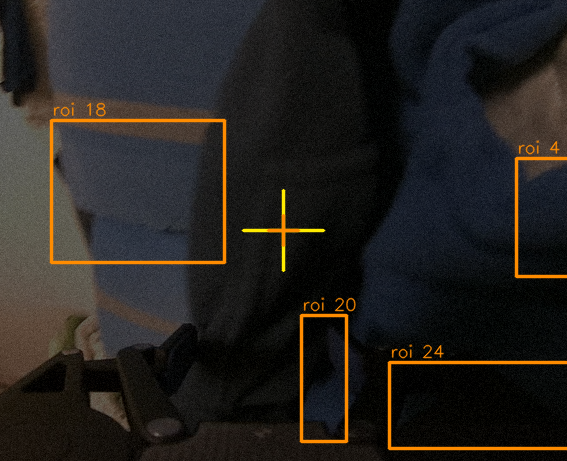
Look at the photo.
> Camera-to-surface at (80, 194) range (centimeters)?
Approximately 43.9 cm
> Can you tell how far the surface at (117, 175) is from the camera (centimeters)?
Approximately 39.4 cm
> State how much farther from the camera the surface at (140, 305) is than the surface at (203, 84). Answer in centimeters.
Approximately 21.7 cm
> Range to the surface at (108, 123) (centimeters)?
Approximately 34.6 cm
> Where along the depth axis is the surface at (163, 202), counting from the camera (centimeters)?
Approximately 41.9 cm
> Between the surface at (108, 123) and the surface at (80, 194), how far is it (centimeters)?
Approximately 15.5 cm
